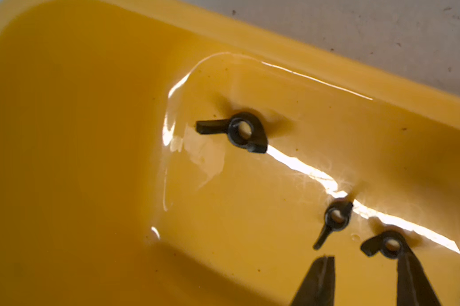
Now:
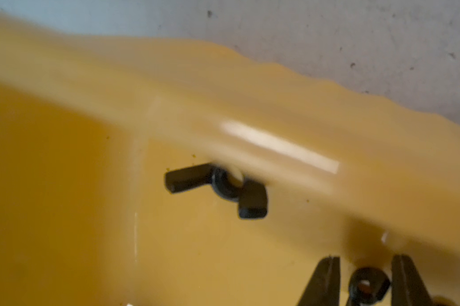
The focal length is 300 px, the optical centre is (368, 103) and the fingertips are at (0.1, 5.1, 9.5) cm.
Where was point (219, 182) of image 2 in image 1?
[232, 132]
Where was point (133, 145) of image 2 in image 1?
[171, 105]
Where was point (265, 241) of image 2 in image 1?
[264, 181]
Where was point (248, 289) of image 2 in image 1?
[248, 224]
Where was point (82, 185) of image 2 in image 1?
[133, 132]
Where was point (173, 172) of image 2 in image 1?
[202, 121]
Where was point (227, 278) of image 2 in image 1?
[233, 214]
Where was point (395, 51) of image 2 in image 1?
[360, 40]
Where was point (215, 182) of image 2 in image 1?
[230, 131]
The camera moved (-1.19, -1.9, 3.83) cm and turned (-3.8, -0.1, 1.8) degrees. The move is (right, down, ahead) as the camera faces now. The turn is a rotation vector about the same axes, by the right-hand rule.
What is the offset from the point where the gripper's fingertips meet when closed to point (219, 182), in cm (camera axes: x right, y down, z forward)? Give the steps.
Match in image 1: (232, 132)
Lens distortion: small
With the camera's turn undone = (232, 132) rotated by (3.8, 0.1, -1.8) degrees = (234, 116)
Disparity in y = 116 - 182 = -66 px
Pixels from centre = 116 - 103 = 13 px
Depth = (focal length * move down - pixels from centre * move ahead) / disparity = (300 * (-1.9) - 13 * 3.83) / (-66) = (-570 - 49.79) / (-66) = -619.79 / (-66) = 9.4 cm
Right of the camera ~ -4.7 cm
Down from the camera ~ 2.3 cm
From the fingertips = (right, down, depth) - fingertips = (-4.7, 2.3, 9.4) - (0.1, 5.1, 9.5) = (-4.8, -2.8, -0.1) cm
If I closed now, would that point be between the fingertips? no
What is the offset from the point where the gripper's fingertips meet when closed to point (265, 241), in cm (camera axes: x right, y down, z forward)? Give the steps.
Match in image 1: (264, 181)
Lens distortion: small
With the camera's turn undone = (264, 181) rotated by (3.8, 0.1, -1.8) degrees = (268, 163)
Disparity in y = 163 - 241 = -78 px
Pixels from centre = 163 - 103 = 60 px
Depth = (focal length * move down - pixels from centre * move ahead) / disparity = (300 * (-1.9) - 60 * 3.83) / (-78) = (-570 - 229.8) / (-78) = -799.8 / (-78) = 10.3 cm
Right of the camera ~ -3.5 cm
Down from the camera ~ 4.5 cm
From the fingertips = (right, down, depth) - fingertips = (-3.5, 4.5, 10.3) - (0.1, 5.1, 9.5) = (-3.6, -0.6, 0.8) cm
If I closed now, would that point be between the fingertips? maybe
